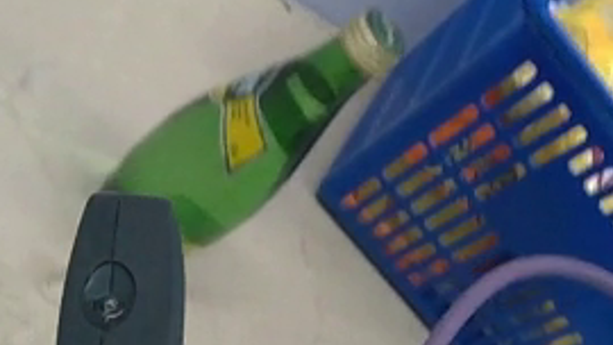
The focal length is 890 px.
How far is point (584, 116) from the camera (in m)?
0.501
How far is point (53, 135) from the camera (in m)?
0.495
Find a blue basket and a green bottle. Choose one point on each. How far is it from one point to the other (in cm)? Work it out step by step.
Blue basket: at (464, 171), depth ≈ 57.0 cm
Green bottle: at (221, 157), depth ≈ 42.2 cm
Offset across the image ≈ 16.4 cm
Depth offset = 57.0 − 42.2 = 14.8 cm
Distance = √(offset across the image² + depth offset²) = √(16.4² + 14.8²) = 22.1 cm
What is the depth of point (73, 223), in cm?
47.7
